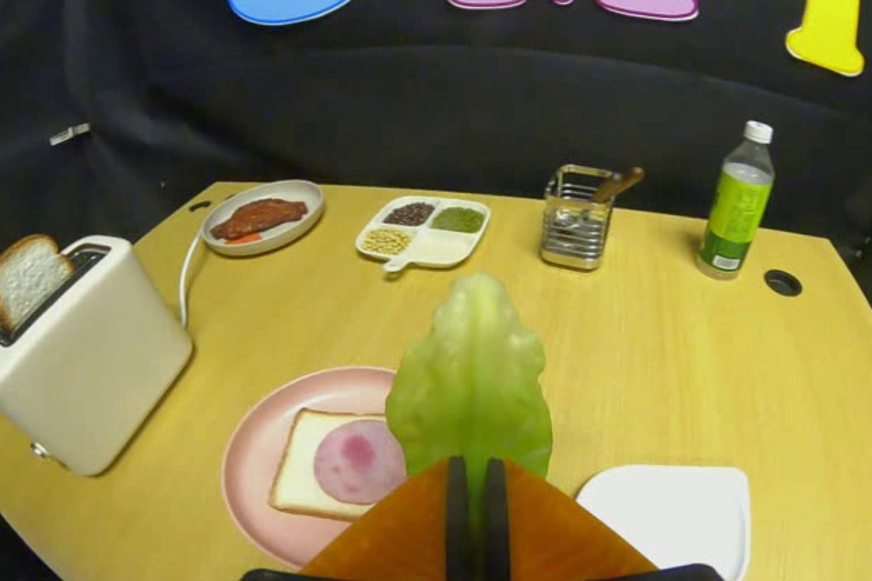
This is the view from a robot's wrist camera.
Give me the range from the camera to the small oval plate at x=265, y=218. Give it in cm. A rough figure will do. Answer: 66cm
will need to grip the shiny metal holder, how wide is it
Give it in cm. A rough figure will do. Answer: 8cm
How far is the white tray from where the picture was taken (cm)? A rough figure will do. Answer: 27cm
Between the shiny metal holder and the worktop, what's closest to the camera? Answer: the worktop
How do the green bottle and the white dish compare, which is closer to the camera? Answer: the green bottle
